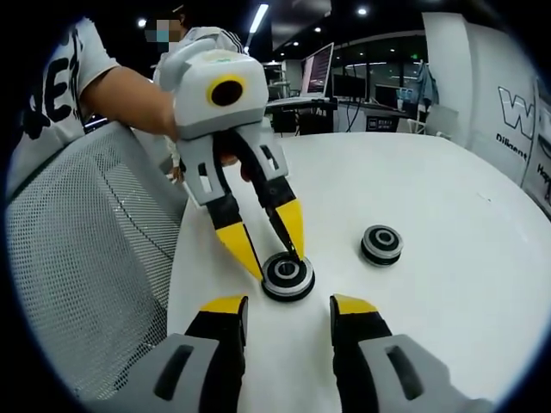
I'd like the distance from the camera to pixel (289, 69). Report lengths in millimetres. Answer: Approx. 3697 mm.
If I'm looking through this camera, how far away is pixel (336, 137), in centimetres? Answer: Approx. 51.7 cm.
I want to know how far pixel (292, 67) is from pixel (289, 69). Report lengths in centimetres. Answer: Approx. 8.9 cm.
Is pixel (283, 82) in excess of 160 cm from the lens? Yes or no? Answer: Yes.
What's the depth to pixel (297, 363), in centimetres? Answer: Approx. 9.2 cm.
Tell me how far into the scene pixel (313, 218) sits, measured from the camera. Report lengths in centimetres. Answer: Approx. 21.6 cm.
